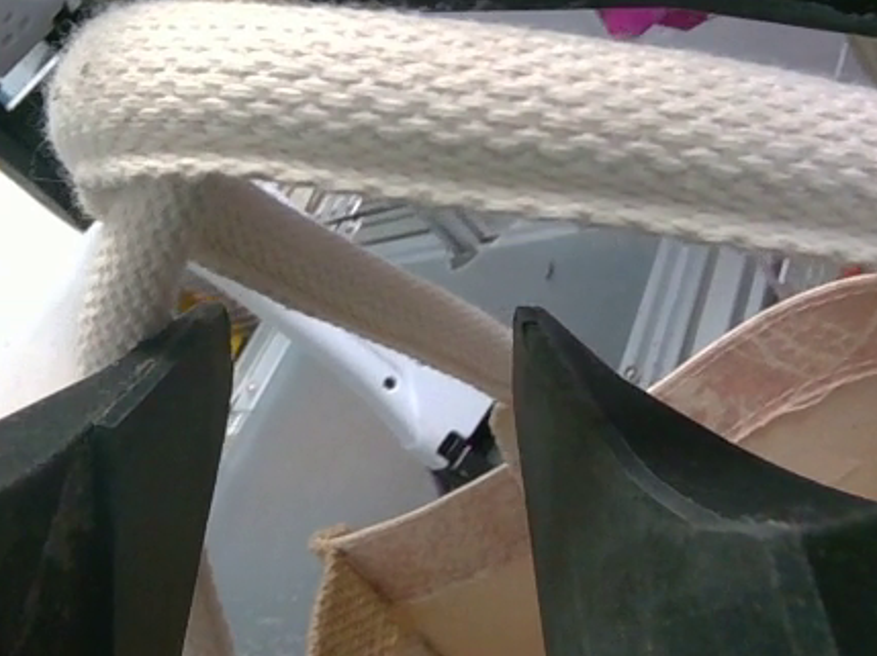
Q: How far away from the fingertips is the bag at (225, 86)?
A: 0.082 m
